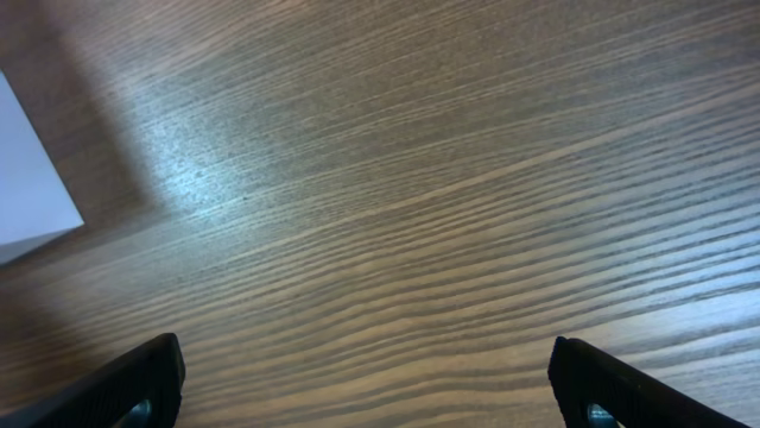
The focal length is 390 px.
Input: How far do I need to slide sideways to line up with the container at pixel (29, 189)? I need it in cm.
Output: 22.0 centimeters left
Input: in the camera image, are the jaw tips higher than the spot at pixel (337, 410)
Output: yes
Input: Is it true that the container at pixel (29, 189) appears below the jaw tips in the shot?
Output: no
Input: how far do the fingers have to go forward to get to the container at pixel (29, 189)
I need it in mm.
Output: around 152 millimeters
